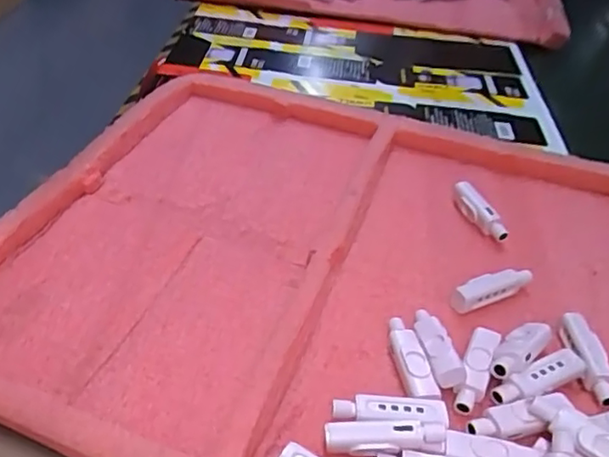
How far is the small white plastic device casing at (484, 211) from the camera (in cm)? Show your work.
Edges: (454, 185), (504, 240)
Actual size ~ 5.4 cm
Apparent size = sqrt((504 - 454)**2 + (240 - 185)**2) = 74 px
Focal length ~ 600 px
Depth = focal length * actual size / apparent size = 600 * 5.4 / 74 = 43.8 cm
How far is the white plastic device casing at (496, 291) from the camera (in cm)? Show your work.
Edges: (450, 304), (532, 273)
Actual size ~ 5.5 cm
Apparent size = sqrt((532 - 450)**2 + (304 - 273)**2) = 88 px
Depth = focal length * actual size / apparent size = 600 * 5.5 / 88 = 37.5 cm
